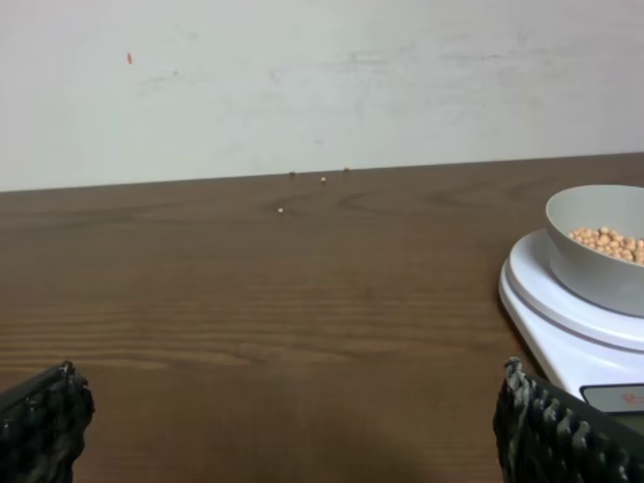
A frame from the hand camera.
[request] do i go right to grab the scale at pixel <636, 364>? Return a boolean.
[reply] True
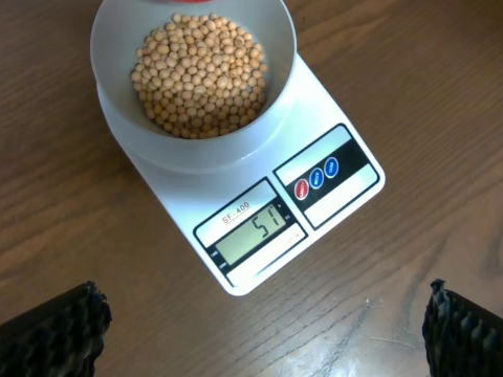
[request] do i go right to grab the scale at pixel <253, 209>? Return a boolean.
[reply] False
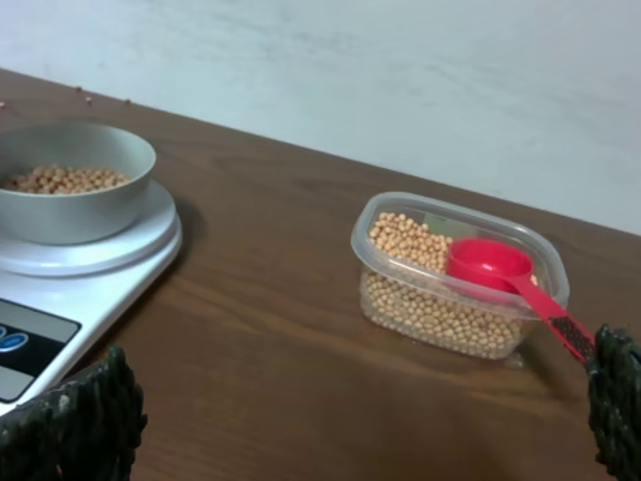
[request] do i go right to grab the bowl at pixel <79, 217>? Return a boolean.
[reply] False
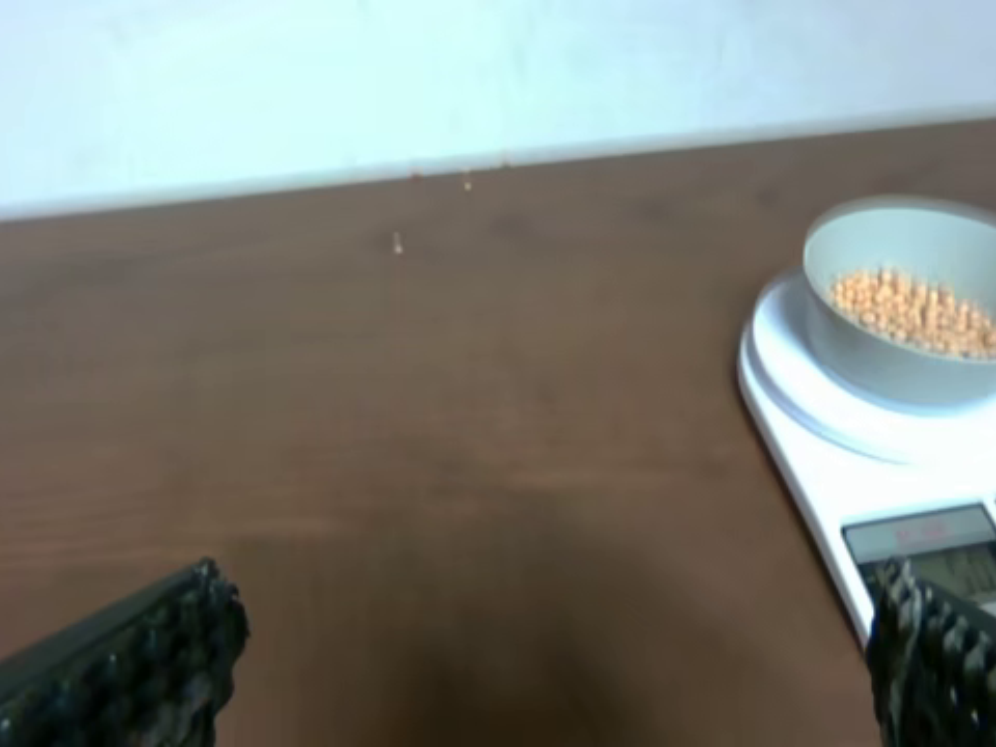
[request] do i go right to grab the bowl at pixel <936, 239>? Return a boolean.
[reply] True
